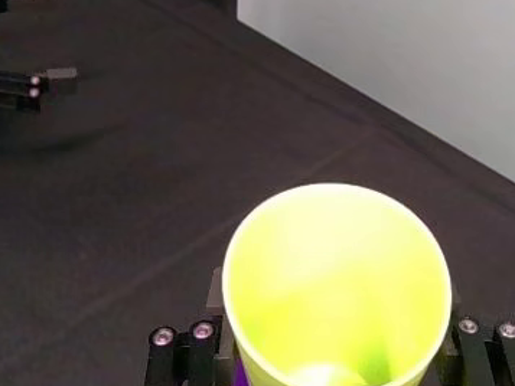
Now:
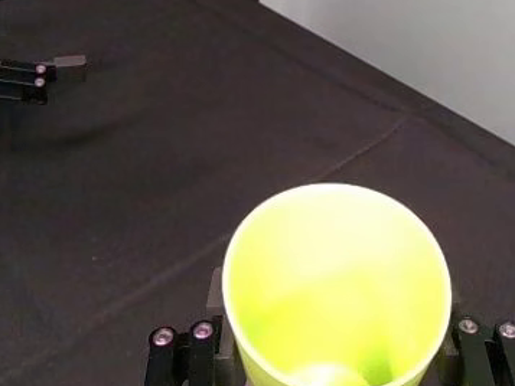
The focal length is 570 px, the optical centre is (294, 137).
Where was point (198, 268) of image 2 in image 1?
[181, 267]
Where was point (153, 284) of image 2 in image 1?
[138, 280]
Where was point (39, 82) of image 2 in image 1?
[34, 93]
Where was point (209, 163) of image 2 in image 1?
[189, 169]
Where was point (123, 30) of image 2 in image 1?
[103, 42]
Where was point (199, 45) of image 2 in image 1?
[177, 58]
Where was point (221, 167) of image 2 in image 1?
[200, 173]
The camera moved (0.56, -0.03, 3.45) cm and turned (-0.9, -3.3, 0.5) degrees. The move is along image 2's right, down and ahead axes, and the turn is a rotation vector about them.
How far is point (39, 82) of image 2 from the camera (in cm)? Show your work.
In image 1: (34, 93)
Lens distortion: small
With the camera's turn undone = (34, 93) rotated by (0.9, 3.3, -0.5) degrees = (72, 87)
Disparity in x = 72 - 39 = 33 px
Pixels from centre = 72 - 294 = -222 px
Depth = (focal length · move right - pixels from centre · move ahead) / disparity = (570 · 0.56 - (-222) · 3.45) / 33 = (319.2 - (-765.9)) / 33 = 1085.1 / 33 = 32.9 cm
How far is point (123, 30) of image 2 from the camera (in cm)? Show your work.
In image 1: (103, 42)
Lens distortion: small
With the camera's turn undone = (103, 42) rotated by (0.9, 3.3, -0.5) degrees = (138, 36)
Disparity in x = 138 - 123 = 15 px
Pixels from centre = 138 - 294 = -156 px
Depth = (focal length · move right - pixels from centre · move ahead) / disparity = (570 · 0.56 - (-156) · 3.45) / 15 = (319.2 - (-538.2)) / 15 = 857.4 / 15 = 57.2 cm
